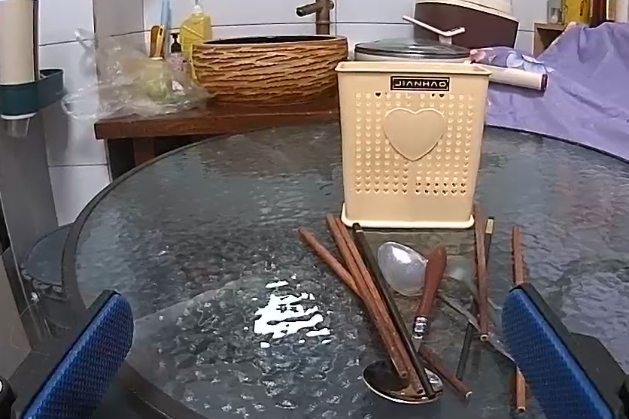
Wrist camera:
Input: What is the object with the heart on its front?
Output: It is a cream plastic utensil holder with small holes.
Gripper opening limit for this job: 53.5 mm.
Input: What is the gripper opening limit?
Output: 53.5 mm
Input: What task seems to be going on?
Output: The gripper seems to be about to tidy the scattered chopsticks and spoons on the table, probably into a holder.
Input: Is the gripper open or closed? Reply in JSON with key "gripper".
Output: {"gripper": "open"}
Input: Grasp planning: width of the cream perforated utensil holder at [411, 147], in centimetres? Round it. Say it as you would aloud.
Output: thirteen centimetres
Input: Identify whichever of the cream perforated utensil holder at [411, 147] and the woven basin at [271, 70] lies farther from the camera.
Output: the woven basin
